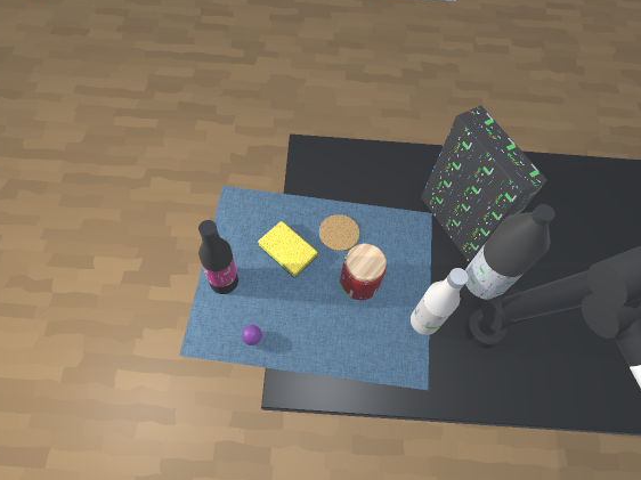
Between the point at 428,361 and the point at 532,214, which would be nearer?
the point at 532,214

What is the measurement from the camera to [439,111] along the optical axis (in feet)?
7.67

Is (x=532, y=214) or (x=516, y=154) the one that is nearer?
(x=532, y=214)

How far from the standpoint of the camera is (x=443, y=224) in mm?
1117

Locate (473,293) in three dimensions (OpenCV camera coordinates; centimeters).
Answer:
(31.0, 10.9, 100.8)

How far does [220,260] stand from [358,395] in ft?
1.20

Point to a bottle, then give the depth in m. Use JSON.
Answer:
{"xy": [217, 259], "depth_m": 0.890}

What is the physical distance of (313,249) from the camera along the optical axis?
1.05 metres

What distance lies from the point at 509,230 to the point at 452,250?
10.47 inches

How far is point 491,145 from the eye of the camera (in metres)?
0.88

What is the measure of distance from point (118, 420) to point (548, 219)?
4.863ft

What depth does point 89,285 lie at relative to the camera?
185.1 cm

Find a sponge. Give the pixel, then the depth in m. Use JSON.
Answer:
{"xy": [287, 249], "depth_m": 1.051}

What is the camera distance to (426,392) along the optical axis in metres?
0.95

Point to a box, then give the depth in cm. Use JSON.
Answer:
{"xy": [479, 180], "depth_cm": 93.0}

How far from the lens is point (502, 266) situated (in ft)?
2.89

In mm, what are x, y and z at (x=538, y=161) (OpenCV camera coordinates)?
(535, -193, 1226)

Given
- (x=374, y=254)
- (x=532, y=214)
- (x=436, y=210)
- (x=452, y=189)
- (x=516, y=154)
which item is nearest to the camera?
(x=532, y=214)

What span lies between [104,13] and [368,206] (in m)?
2.14

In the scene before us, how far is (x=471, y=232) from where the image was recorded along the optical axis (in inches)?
40.42
